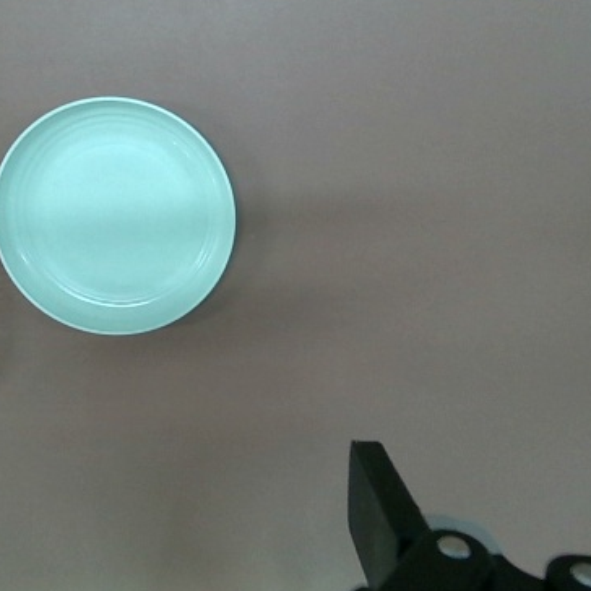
The pale mint plate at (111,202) right of the gripper? True or false?
false
By how much should the gripper move forward to bring its tips level with the pale mint plate? A rough figure will do.
roughly 14 inches
